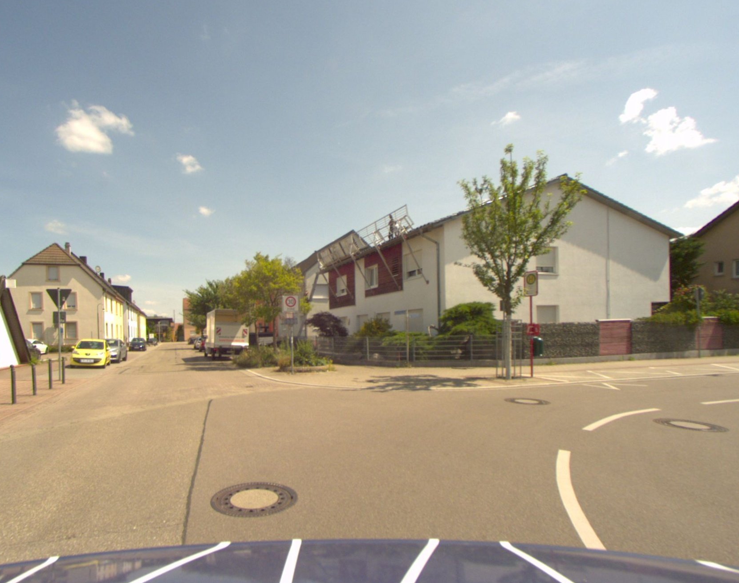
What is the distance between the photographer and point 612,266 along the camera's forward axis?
23606 millimetres

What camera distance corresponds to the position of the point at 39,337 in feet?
114

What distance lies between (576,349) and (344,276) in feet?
50.7

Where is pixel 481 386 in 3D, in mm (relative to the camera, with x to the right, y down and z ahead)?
(3038, 2763, 12104)

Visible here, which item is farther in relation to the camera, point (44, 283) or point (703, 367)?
point (44, 283)

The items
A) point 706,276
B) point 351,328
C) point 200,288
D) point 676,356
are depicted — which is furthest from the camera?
point 200,288

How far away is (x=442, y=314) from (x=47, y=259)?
39321mm

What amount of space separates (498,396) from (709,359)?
15996 mm

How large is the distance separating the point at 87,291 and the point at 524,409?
141ft

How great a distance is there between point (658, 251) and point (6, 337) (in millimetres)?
33198

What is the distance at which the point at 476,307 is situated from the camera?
1816 cm

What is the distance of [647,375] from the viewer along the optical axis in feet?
49.5

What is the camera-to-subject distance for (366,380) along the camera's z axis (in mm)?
13169

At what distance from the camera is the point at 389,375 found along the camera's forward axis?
1453 centimetres

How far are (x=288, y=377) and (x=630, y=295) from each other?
1917 cm

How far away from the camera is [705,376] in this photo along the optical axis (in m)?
15.2

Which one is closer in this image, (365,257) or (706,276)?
(365,257)

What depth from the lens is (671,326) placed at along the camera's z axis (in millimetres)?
20553

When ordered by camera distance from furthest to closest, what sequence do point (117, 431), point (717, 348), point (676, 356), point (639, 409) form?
point (717, 348), point (676, 356), point (639, 409), point (117, 431)

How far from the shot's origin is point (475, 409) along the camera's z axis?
877cm

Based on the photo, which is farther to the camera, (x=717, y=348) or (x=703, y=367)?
(x=717, y=348)

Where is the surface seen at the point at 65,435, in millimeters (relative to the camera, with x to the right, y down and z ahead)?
(-5017, 2335, 5673)

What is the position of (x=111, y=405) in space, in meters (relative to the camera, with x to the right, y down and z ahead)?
(-6.06, 2.64, 8.32)
